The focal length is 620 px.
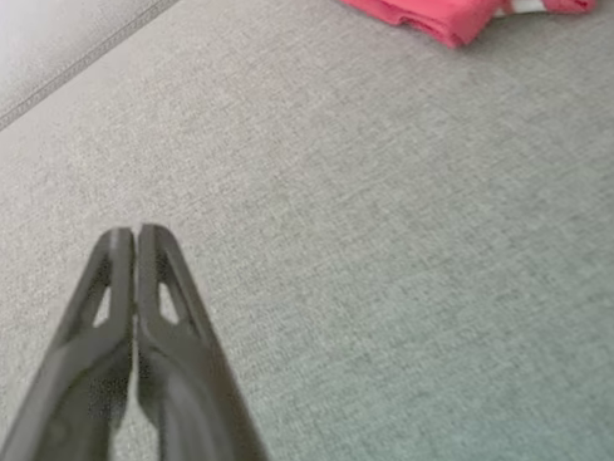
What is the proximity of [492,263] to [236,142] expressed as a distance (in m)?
0.113

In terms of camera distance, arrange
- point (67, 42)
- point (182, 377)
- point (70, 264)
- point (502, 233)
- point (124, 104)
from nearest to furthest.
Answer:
1. point (182, 377)
2. point (502, 233)
3. point (70, 264)
4. point (124, 104)
5. point (67, 42)

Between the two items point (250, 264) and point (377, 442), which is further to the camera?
point (250, 264)

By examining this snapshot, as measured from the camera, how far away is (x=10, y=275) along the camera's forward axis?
0.260 m

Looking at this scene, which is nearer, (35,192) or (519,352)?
(519,352)

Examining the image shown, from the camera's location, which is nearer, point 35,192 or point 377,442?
point 377,442

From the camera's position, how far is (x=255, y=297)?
0.201 meters

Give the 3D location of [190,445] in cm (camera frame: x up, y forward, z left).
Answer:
(-2.3, 6.6, 1.2)

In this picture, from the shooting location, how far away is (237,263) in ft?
0.695

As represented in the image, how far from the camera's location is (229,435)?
0.066 meters

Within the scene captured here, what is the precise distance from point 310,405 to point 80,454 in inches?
4.57

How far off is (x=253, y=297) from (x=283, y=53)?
0.434 ft

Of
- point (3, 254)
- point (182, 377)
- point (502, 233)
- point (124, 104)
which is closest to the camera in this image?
point (182, 377)

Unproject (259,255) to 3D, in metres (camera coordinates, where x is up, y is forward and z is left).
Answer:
(-0.008, 0.211, 0.016)

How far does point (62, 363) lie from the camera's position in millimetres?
72

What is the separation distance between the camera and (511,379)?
16.3cm

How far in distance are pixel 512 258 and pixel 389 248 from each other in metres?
0.032

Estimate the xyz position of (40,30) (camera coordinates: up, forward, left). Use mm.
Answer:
(226, 639, 292)

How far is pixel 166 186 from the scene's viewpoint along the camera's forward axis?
0.833ft

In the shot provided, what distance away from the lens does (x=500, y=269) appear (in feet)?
0.592

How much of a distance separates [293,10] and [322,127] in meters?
0.100

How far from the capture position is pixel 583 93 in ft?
0.672
